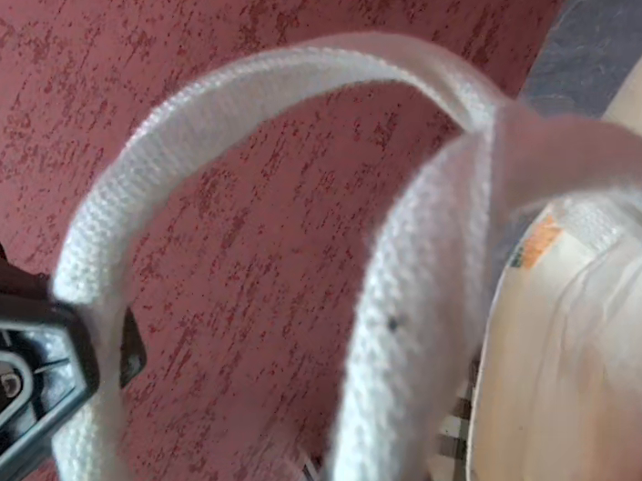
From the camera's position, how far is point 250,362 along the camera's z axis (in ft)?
2.40

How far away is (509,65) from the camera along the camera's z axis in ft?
2.41

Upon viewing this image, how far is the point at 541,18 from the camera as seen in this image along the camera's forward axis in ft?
2.40

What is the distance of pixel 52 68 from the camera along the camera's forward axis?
551 mm

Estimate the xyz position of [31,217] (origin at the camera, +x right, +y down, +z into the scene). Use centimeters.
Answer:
(-26.5, -2.4, 58.9)

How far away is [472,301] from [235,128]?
5.3cm

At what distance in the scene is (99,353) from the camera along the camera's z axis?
0.13 m

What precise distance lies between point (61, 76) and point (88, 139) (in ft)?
0.19

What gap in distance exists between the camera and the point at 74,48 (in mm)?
551

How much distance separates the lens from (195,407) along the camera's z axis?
0.72 metres

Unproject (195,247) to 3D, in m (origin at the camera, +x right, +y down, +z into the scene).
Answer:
(-0.128, 0.003, 0.658)

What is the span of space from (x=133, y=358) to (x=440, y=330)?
0.08m

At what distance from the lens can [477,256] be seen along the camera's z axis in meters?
0.08

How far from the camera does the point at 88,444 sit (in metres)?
0.13

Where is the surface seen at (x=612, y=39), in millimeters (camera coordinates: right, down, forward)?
(302, -195, 594)
